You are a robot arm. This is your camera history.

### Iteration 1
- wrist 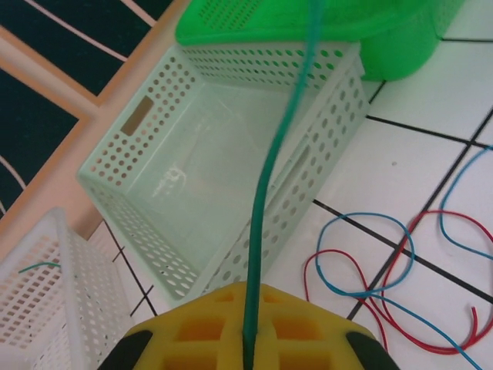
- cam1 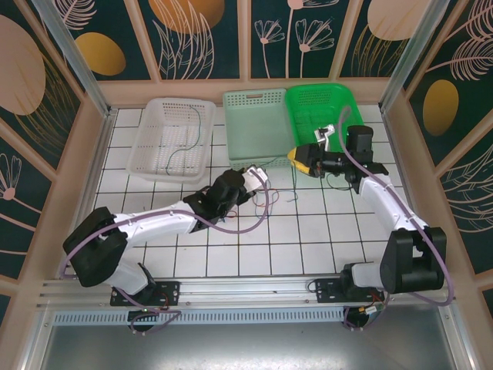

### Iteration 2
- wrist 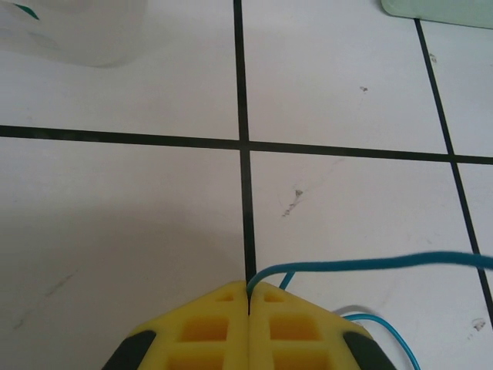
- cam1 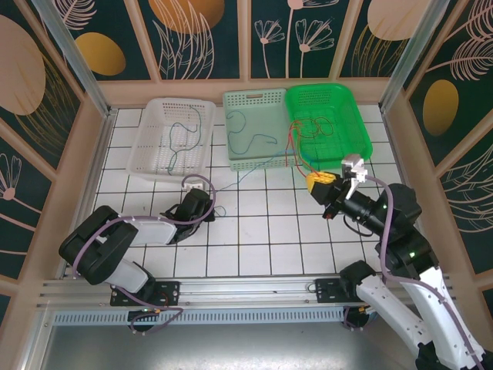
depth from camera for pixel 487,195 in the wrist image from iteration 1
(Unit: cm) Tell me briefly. 21.1 centimeters from the camera.
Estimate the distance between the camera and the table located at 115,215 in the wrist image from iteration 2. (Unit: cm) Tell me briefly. Around 9.6 centimeters.
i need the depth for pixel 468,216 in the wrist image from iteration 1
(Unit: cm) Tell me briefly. Around 21.0 centimeters.
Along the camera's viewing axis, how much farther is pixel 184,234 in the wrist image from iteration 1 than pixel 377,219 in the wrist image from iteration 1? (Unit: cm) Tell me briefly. Just about 11.9 centimeters.
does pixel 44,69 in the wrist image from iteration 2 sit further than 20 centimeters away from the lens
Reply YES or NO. NO
